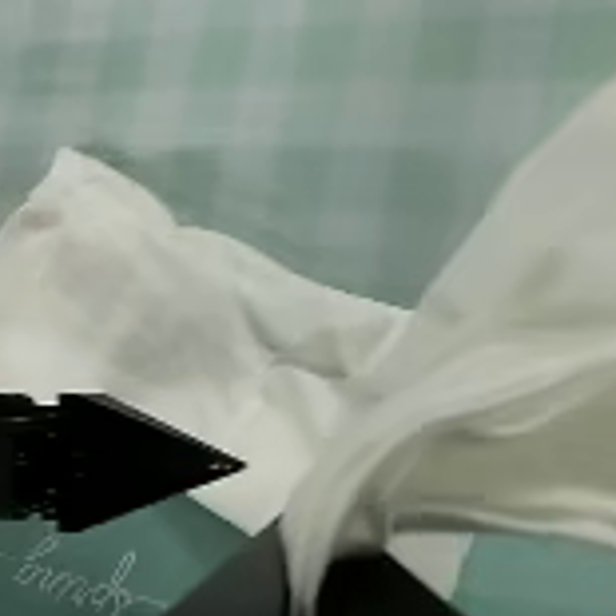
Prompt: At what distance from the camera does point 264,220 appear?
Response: Its depth is about 21.9 inches.

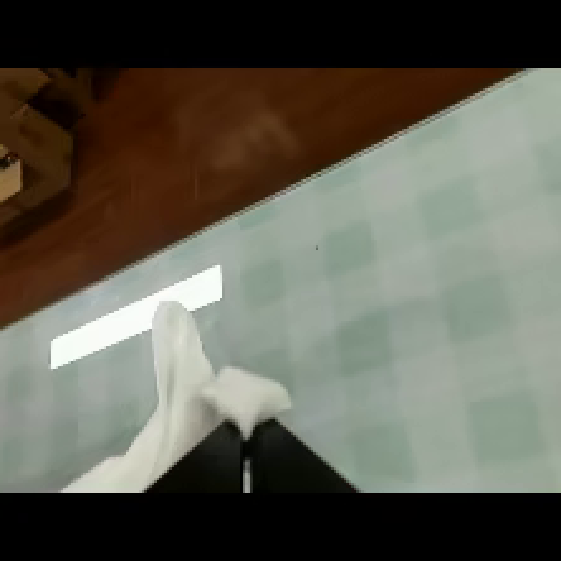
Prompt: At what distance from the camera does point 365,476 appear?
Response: Its depth is about 14.9 inches.

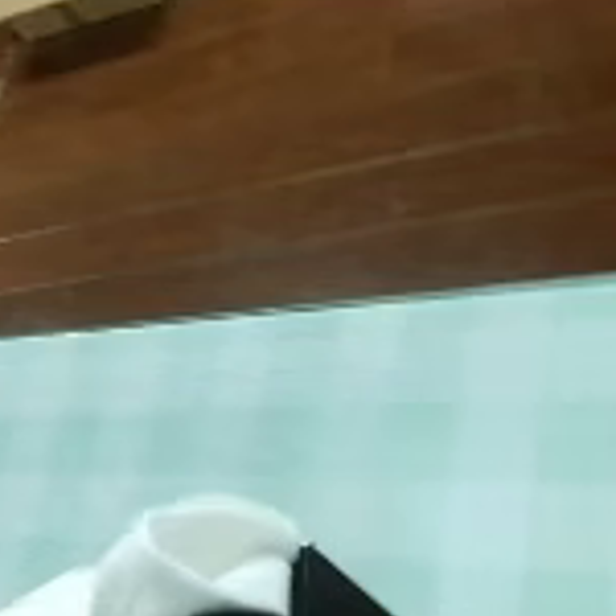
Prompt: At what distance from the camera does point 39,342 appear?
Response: Its depth is about 25.6 inches.

